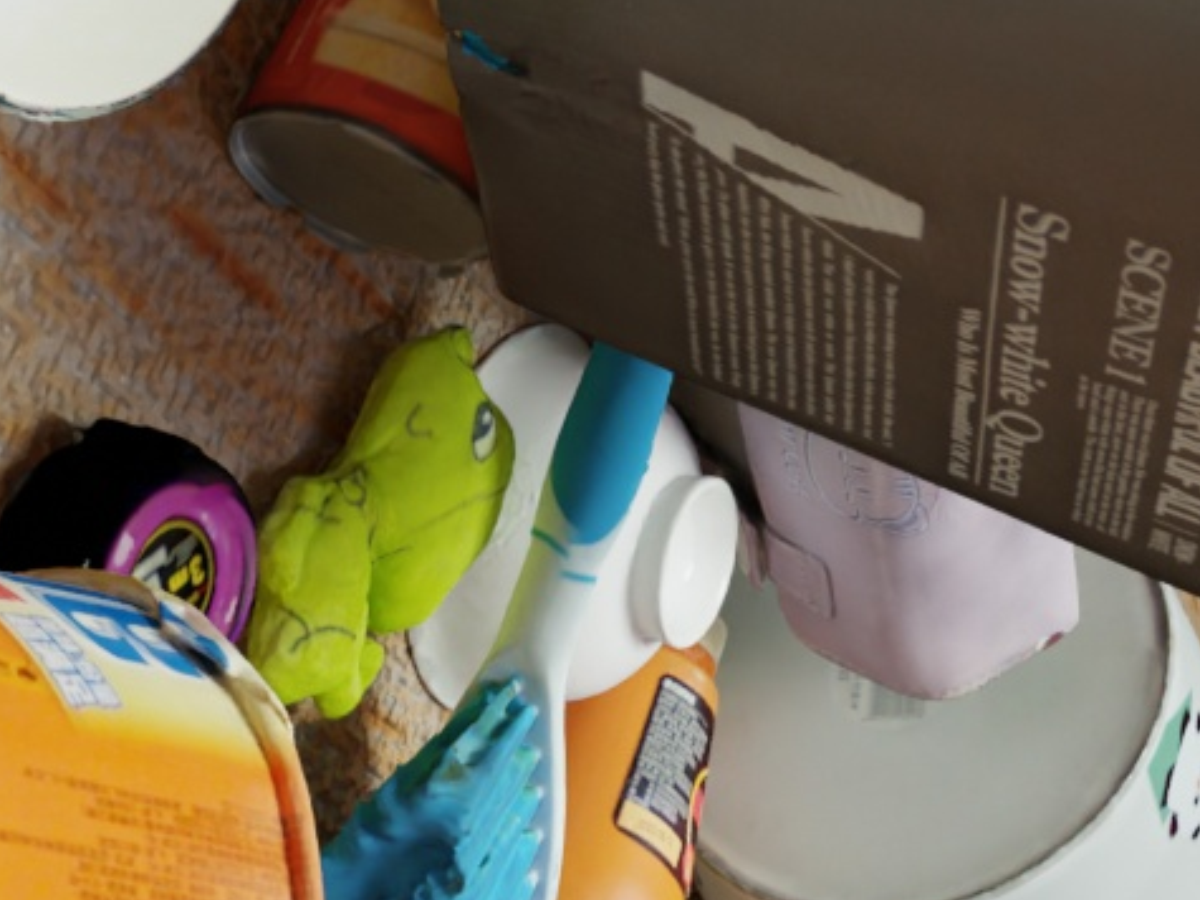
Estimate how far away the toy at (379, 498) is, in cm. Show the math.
Edges: (484, 392), (259, 674)
Physical size ≈ 9.3 cm
Size in the image = √((484 − 259)² + (674 − 392)²) = 361 px
Focal length ≈ 2320 px
Distance = focal length × physical size ÷ size in the image = 2320 × 9.3 ÷ 361 = 59.8 cm
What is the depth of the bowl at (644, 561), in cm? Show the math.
Edges: (568, 330), (568, 702)
Physical size ≈ 10.9 cm
Size in the image = 702 − 330 = 372 px
Distance = focal length × physical size ÷ size in the image = 2320 × 10.9 ÷ 372 = 68.0 cm
